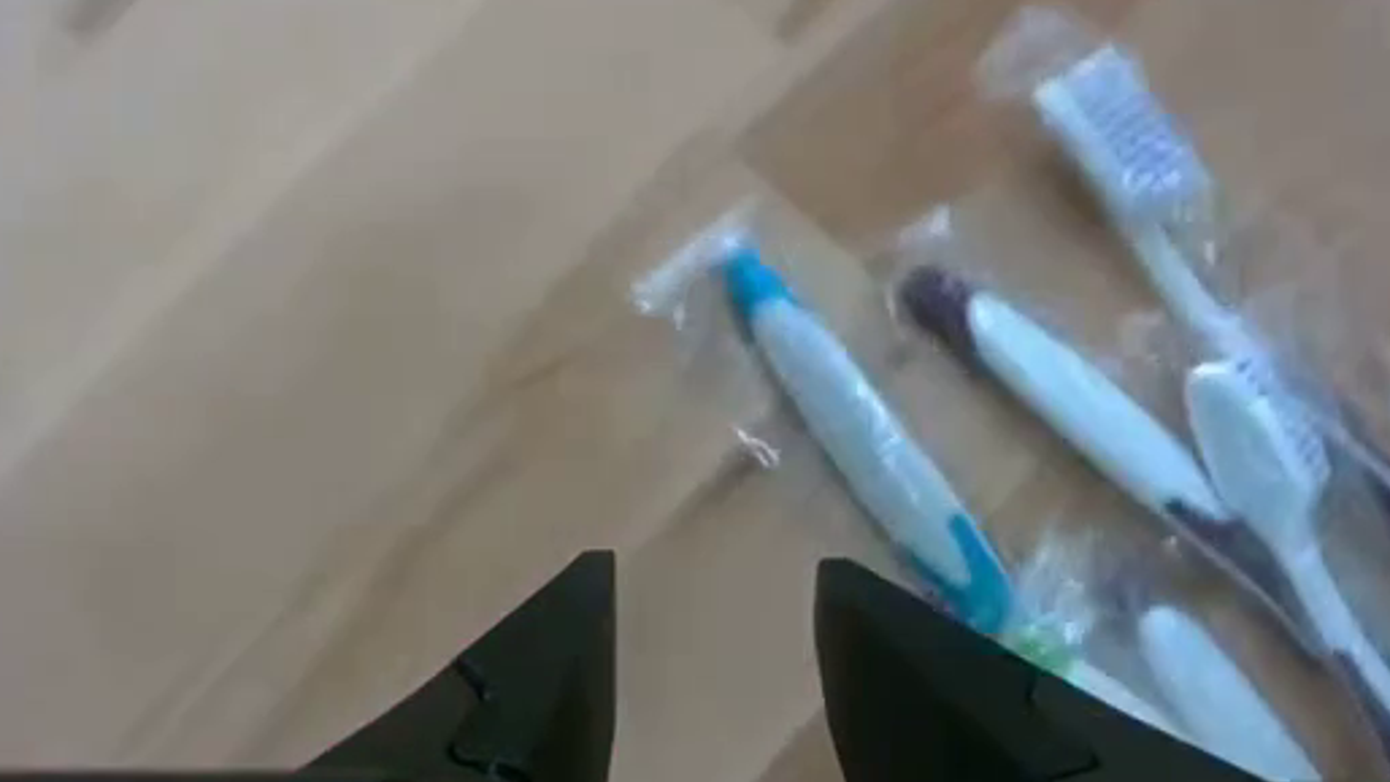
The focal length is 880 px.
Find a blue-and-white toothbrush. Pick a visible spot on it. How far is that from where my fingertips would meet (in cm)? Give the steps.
Where the fingertips would meet: pixel (718, 611), depth ≈ 11.0 cm
Blue-and-white toothbrush: pixel (864, 450), depth ≈ 16.3 cm
Forward = object depth - fingertip depth = 16.3 - 11.0 = 5.3 cm
Right of the fingertips ≈ 3.2 cm
Down from the fingertips ≈ -2.0 cm
Total distance = √(forward² + right² + down²) = √(5.3² + 3.2² + (-2.0)²) = 6.5 cm
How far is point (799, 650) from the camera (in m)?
0.16
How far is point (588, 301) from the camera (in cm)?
16.4
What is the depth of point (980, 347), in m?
0.17
